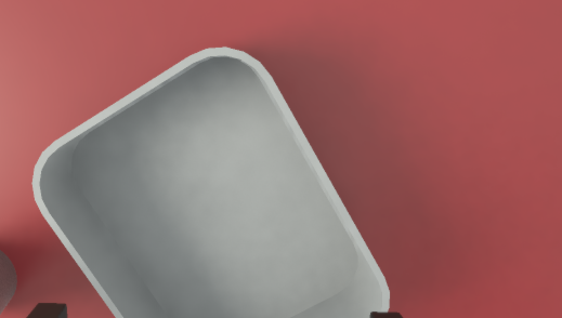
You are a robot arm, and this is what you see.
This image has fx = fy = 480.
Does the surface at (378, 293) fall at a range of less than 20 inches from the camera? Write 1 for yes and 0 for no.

1

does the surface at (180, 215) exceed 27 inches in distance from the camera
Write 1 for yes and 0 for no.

0

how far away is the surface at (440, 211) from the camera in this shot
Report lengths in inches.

11.8 inches

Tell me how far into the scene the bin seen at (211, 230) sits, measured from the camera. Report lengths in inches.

11.2 inches

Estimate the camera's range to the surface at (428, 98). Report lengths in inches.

11.2 inches

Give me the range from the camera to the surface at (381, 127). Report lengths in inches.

11.2 inches

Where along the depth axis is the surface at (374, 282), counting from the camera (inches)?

10.3 inches

